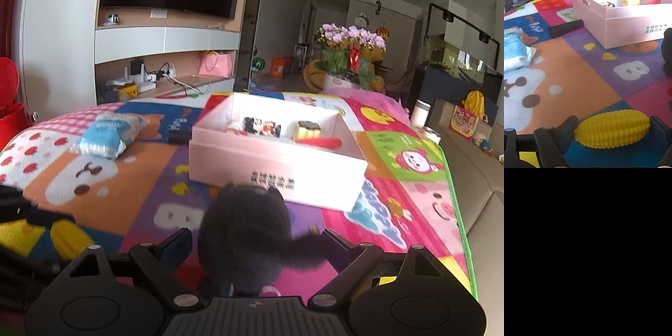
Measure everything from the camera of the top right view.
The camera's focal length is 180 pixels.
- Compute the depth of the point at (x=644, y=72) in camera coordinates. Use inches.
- 9.1 inches.
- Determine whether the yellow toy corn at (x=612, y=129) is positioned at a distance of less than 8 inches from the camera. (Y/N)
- Y
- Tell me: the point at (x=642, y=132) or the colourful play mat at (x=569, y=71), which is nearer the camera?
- The closer one is the point at (x=642, y=132).
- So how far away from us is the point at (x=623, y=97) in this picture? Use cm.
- Looks like 19.8 centimetres.
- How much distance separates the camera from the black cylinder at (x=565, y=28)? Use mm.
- 328 millimetres.
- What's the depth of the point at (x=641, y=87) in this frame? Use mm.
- Roughly 208 millimetres.
